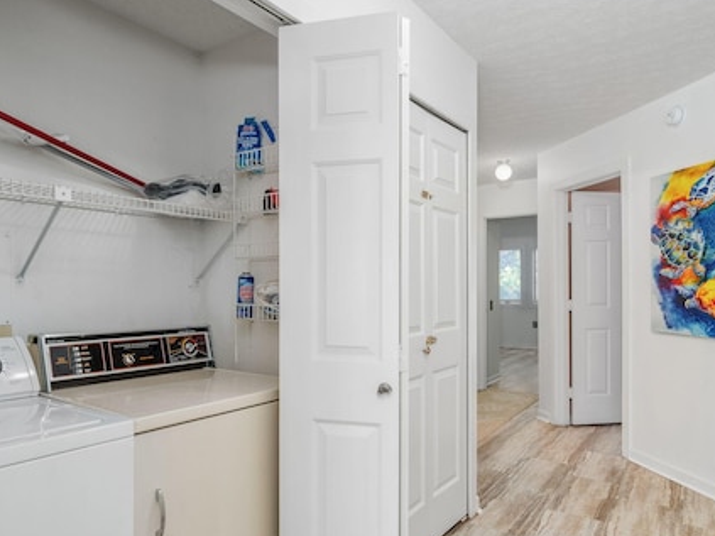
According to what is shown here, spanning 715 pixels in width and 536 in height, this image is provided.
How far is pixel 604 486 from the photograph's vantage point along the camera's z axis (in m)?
3.25

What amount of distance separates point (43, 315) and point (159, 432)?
0.78m

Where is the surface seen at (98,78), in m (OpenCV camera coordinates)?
(-1.01, -0.74, 2.06)

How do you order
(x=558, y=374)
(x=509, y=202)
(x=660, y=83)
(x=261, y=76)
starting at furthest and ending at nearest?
(x=509, y=202)
(x=558, y=374)
(x=660, y=83)
(x=261, y=76)

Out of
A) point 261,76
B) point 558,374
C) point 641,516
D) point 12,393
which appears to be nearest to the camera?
point 12,393

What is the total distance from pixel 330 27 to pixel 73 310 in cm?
134

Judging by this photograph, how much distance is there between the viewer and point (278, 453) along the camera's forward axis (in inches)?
68.5

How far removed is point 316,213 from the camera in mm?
1653

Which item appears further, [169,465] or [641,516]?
[641,516]

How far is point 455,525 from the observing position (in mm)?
2670

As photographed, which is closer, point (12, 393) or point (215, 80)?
point (12, 393)

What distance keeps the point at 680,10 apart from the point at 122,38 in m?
2.43

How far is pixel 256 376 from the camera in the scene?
1995mm

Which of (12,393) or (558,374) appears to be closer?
(12,393)

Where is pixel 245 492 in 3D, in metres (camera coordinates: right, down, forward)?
(-0.35, 0.71, 1.61)

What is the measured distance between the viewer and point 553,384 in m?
4.64

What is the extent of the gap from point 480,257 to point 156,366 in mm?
4528

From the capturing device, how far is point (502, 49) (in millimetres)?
2860

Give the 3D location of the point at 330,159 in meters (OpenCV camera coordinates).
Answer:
(-0.09, -0.33, 1.64)

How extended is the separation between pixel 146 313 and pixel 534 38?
2278 mm

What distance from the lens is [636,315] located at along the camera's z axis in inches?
146

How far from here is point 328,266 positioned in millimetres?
1637

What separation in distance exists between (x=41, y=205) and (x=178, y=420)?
97 cm
